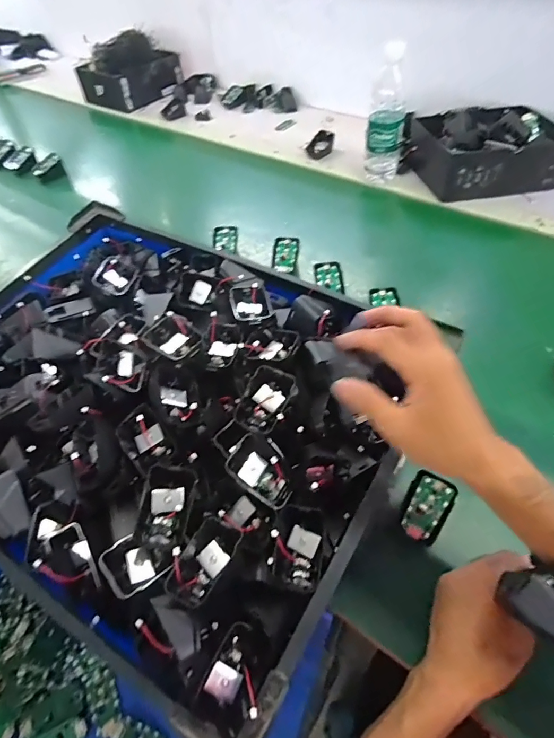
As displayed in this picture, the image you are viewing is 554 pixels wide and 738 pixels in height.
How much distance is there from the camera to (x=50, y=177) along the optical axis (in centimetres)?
99.3

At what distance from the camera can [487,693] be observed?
323 millimetres

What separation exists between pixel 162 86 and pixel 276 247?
0.902 m

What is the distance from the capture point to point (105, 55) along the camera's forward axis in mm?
1172

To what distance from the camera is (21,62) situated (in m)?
1.566

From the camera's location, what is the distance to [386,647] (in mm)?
403

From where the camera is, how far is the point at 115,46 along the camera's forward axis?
1159 mm

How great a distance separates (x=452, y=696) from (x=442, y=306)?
672 mm

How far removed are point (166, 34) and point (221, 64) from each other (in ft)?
0.623

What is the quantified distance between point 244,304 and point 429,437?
0.302 m

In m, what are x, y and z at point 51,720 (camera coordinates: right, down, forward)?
(-0.260, 0.404, 0.485)

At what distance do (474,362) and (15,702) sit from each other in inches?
34.14

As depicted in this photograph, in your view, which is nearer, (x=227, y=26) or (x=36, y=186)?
(x=36, y=186)

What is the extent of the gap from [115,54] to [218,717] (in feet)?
4.855

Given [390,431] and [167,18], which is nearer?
[390,431]

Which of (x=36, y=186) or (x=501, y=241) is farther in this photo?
(x=36, y=186)

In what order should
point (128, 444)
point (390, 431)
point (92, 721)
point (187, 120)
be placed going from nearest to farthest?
point (390, 431), point (128, 444), point (92, 721), point (187, 120)

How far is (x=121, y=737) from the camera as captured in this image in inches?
18.79

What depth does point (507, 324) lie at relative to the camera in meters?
0.785

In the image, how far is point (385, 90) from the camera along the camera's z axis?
0.753 metres

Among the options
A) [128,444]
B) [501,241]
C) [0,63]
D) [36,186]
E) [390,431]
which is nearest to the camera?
[390,431]

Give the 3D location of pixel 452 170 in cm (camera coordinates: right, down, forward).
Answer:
(31.9, -36.1, 76.8)

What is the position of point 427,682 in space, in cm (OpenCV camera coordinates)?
(12.3, 25.5, 34.4)
